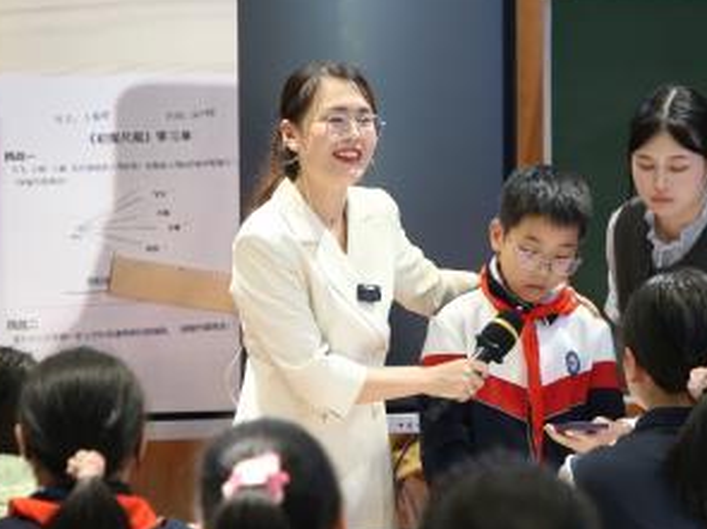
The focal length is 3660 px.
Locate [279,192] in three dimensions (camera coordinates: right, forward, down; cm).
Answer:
(-16, 786, -15)

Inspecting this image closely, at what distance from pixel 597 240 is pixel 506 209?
197 centimetres

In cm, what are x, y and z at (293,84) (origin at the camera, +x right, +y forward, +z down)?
(-13, 781, -38)

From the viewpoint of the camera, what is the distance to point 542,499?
3.71 m

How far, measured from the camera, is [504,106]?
925 centimetres

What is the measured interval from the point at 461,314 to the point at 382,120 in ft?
4.60

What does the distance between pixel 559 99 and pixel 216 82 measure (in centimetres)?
112

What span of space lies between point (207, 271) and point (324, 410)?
1.46 m

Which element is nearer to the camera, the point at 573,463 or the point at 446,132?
the point at 573,463

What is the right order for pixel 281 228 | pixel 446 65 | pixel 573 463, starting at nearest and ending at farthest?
pixel 573 463, pixel 281 228, pixel 446 65

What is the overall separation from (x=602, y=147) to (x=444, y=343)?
2.01m

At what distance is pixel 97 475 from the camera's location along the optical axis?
532 cm

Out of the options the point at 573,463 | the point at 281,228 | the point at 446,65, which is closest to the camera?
the point at 573,463

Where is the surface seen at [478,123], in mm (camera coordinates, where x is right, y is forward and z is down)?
(315, 9230, -357)

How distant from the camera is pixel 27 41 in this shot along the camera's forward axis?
882 cm

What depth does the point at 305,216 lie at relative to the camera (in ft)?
25.6

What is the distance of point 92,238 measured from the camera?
353 inches

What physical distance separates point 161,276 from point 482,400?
1560 mm

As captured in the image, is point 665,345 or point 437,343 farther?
point 437,343

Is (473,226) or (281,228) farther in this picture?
(473,226)

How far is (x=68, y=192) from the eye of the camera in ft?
29.3

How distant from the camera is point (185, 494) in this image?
10285 millimetres

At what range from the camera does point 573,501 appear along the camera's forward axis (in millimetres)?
3779
